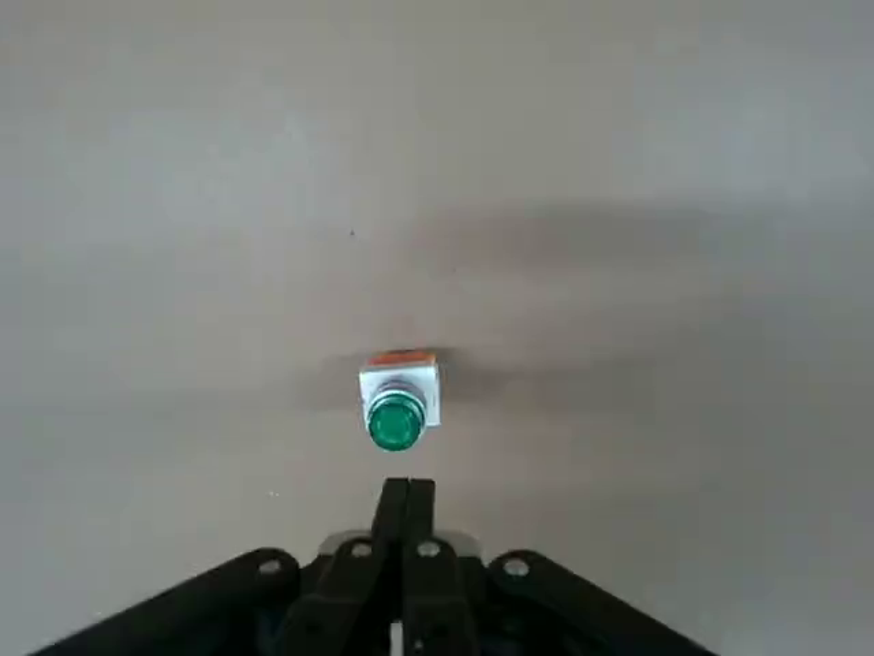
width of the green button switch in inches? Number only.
0.9

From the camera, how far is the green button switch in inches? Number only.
8.7

